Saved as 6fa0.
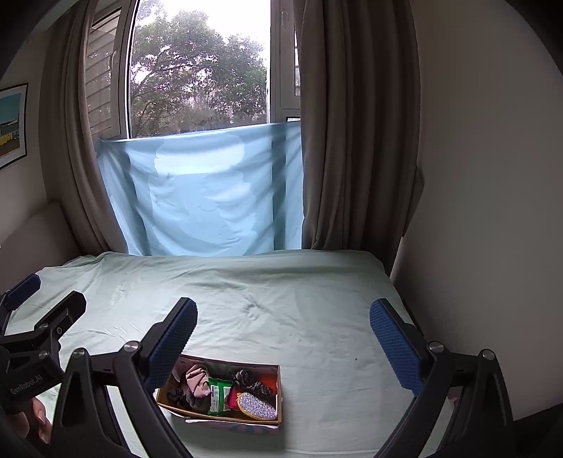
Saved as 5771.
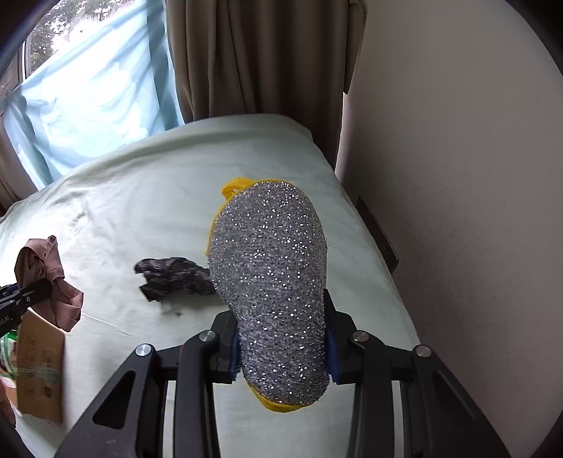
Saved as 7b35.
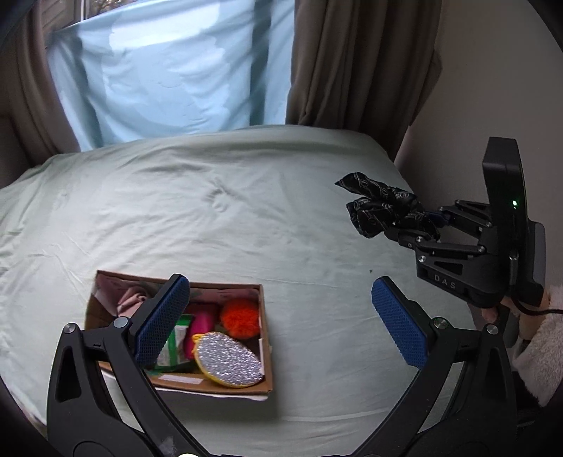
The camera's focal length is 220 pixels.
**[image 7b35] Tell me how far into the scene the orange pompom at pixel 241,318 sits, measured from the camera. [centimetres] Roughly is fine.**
approximately 31 cm

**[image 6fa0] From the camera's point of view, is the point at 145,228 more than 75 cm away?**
yes

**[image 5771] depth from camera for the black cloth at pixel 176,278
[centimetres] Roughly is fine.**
approximately 22 cm

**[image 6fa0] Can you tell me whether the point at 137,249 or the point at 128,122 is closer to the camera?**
the point at 128,122

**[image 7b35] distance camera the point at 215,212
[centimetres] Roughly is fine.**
approximately 51 cm

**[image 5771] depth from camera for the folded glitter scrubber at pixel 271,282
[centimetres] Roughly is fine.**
approximately 8 cm

